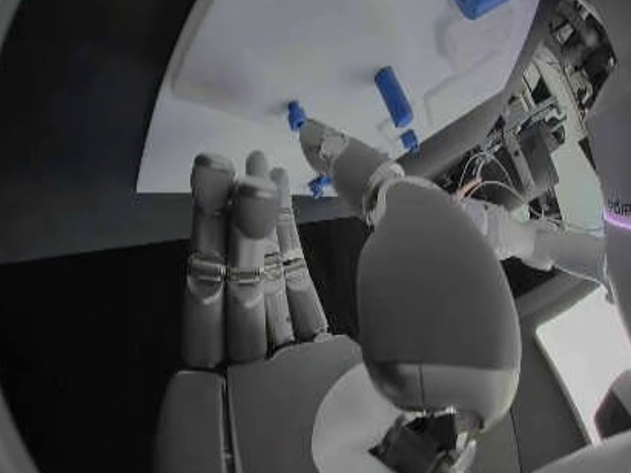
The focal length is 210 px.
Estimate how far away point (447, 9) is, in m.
0.110
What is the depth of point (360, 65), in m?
0.140
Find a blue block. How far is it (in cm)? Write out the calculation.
Position in the image: (387, 82)
Opposite edges: (382, 69), (407, 125)
Size in the image = sqrt((407 - 382)**2 + (125 - 69)**2) = 61 px
Physical size ~ 4.2 cm
Depth = focal length * physical size / size in the image = 210 * 4.2 / 61 = 14.5 cm
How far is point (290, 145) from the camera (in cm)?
20.3
